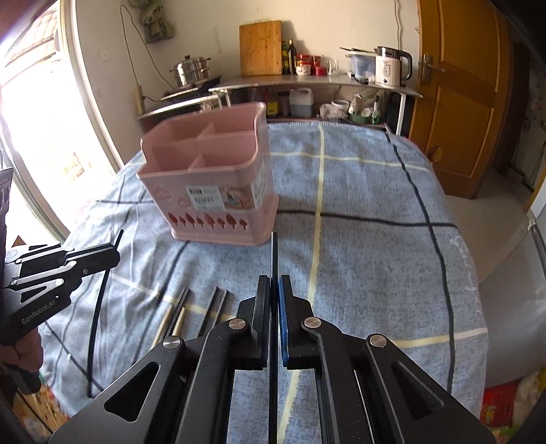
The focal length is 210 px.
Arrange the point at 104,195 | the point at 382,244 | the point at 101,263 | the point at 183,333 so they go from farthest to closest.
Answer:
the point at 104,195 > the point at 382,244 > the point at 183,333 > the point at 101,263

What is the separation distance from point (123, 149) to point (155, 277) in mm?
1418

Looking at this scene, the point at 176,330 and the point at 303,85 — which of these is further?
the point at 303,85

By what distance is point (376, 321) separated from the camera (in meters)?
0.17

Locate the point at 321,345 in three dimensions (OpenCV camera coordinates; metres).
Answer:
(0.018, 0.041, 0.065)

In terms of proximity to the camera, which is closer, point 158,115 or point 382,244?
point 382,244

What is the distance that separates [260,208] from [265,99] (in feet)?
4.56

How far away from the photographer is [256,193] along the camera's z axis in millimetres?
206

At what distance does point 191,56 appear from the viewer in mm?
1151

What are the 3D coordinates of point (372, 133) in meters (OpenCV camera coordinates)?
(0.235, -0.224, 0.412)

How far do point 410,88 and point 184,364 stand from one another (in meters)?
1.38

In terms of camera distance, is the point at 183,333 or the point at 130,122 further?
the point at 130,122

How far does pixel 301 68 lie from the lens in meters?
1.04

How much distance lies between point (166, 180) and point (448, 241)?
35.5 cm

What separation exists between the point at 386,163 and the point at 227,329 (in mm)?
389

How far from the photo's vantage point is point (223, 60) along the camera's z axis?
1.18m

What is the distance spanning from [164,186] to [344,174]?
26.8 cm

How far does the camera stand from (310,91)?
1179mm

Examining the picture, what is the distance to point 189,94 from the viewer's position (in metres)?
1.05

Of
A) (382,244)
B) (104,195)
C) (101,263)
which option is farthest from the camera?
(104,195)

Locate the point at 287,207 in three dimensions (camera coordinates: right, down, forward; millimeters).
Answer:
(22, -31, 288)

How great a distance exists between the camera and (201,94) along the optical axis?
1058mm

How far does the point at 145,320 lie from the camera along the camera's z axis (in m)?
0.20
